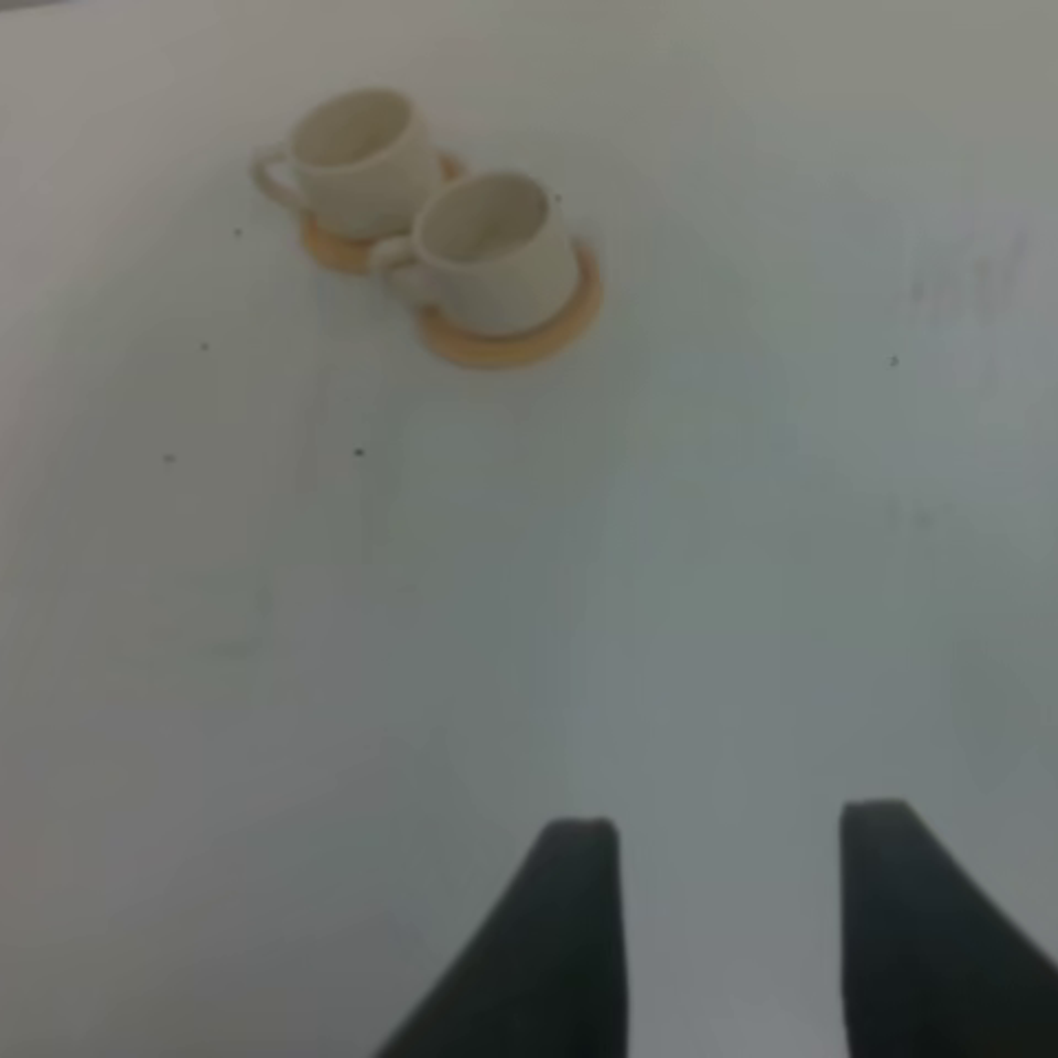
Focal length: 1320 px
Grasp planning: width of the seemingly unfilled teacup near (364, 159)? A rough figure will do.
5 cm
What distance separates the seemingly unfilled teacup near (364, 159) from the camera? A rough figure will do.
47 cm
